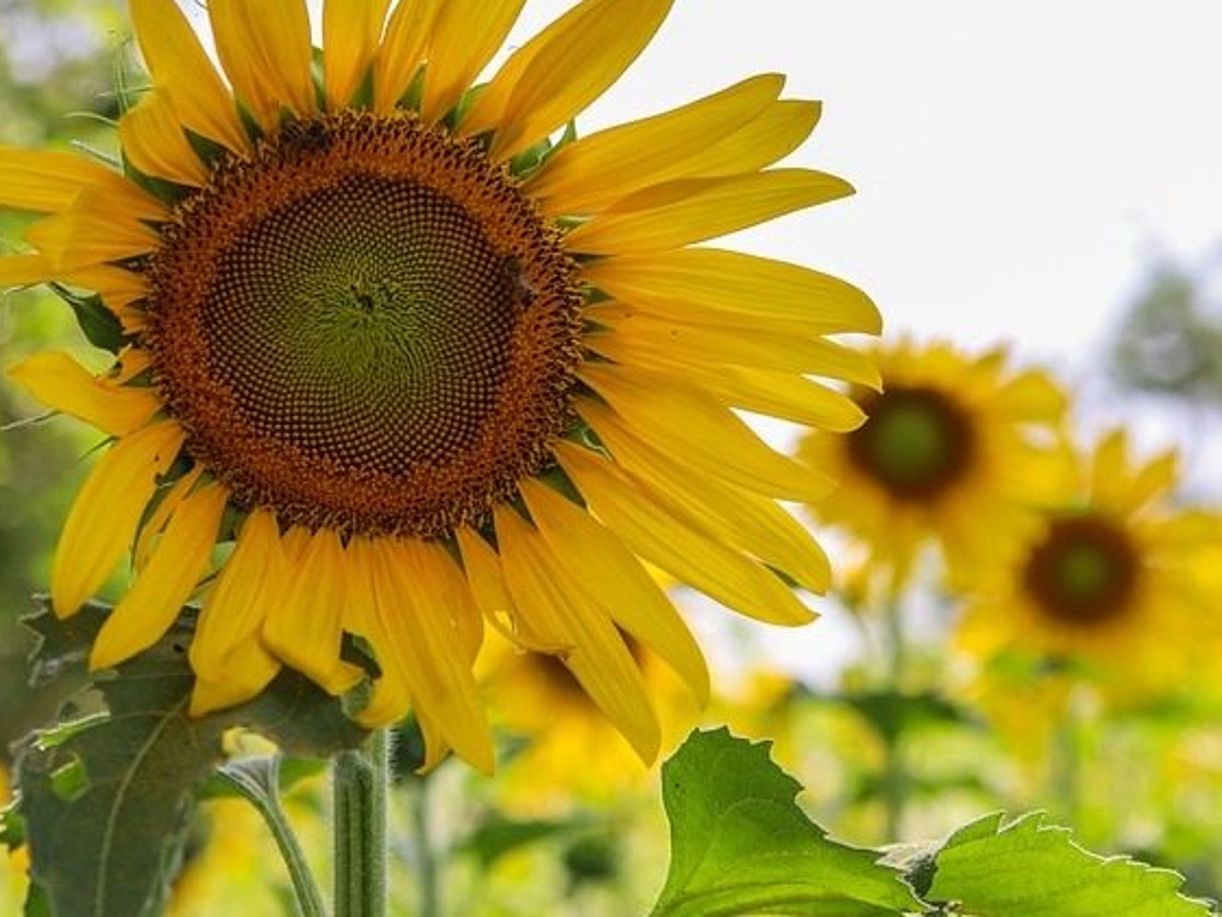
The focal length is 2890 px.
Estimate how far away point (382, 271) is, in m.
0.702
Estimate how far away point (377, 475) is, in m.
0.705
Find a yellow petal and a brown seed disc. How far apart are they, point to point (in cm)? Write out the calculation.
Yellow petal: at (735, 290), depth ≈ 68.4 cm
Brown seed disc: at (364, 325), depth ≈ 69.6 cm
Offset in the image plane ≈ 8.9 cm
Depth offset = 69.6 − 68.4 = 1.2 cm
Straight-line distance = √(offset in the image plane² + depth offset²) = √(8.9² + 1.2²) = 9.0 cm
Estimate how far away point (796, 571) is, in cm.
68.5
